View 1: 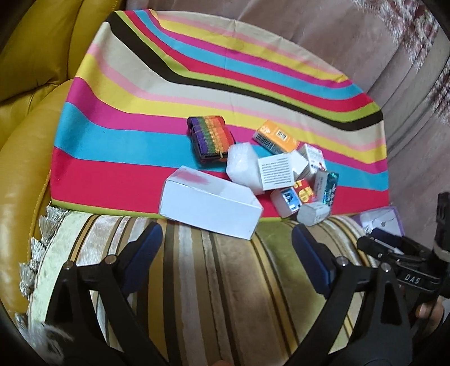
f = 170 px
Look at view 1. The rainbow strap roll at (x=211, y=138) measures 5.9 cm across.
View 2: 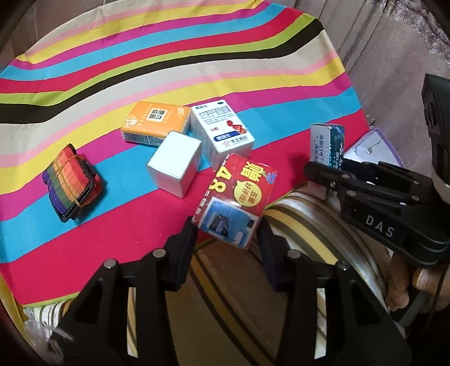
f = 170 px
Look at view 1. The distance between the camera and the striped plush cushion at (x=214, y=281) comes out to 10.8 cm.
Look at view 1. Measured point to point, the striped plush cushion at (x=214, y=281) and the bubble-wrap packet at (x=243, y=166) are 12.8 cm apart.
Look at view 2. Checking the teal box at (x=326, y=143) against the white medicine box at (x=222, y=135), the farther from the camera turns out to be the white medicine box.
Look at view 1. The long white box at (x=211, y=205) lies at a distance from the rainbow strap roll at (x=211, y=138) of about 11.2 cm.
